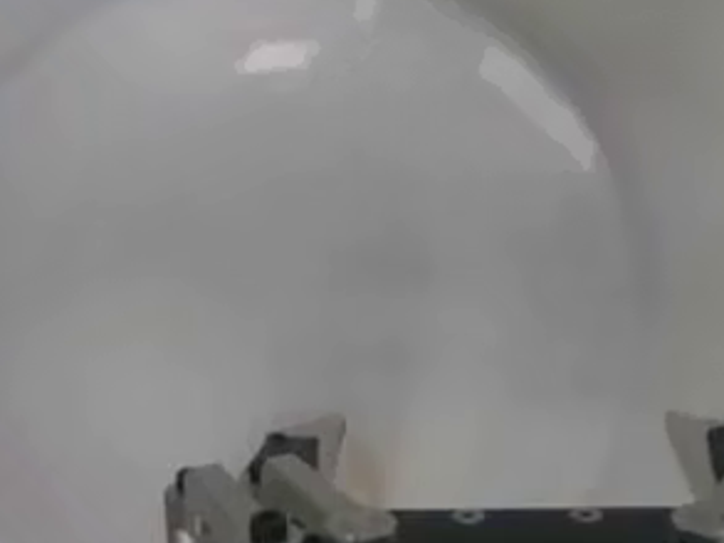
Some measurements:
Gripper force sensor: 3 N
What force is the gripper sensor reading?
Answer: 3 N
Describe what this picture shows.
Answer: A robot gripper is held over a large, pale, shiny round object that looks like a plate or shallow dish.
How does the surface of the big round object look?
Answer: It is smooth and glossy, with bright reflections near its edge.
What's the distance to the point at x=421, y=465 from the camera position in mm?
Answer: 400 millimeters.
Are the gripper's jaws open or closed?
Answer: Open
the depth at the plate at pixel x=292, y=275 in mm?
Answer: 386 millimeters.
